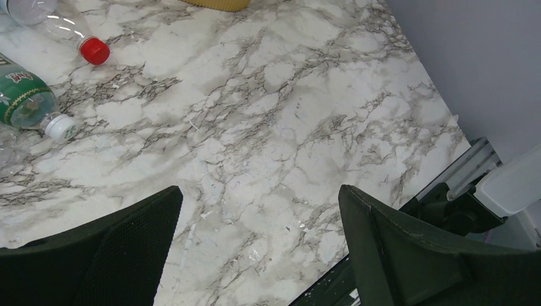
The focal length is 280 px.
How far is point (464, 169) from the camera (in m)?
0.628
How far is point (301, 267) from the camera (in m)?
0.427
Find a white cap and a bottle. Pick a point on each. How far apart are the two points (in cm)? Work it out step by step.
White cap: pixel (62, 127), depth ≈ 31.3 cm
Bottle: pixel (29, 101), depth ≈ 29.9 cm
Offset in the image plane ≈ 3.8 cm
Depth offset = 31.3 − 29.9 = 1.4 cm
Distance = √(offset in the image plane² + depth offset²) = √(3.8² + 1.4²) = 4.0 cm
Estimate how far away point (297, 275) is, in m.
0.422
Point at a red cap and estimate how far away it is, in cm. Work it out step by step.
Location: (94, 50)
Edge pixels: (86, 60), (103, 42)
Size in the image = √((103 − 86)² + (60 − 42)²) = 25 px
Physical size ≈ 3.1 cm
Depth = focal length × physical size / size in the image = 280 × 3.1 / 25 = 34.7 cm
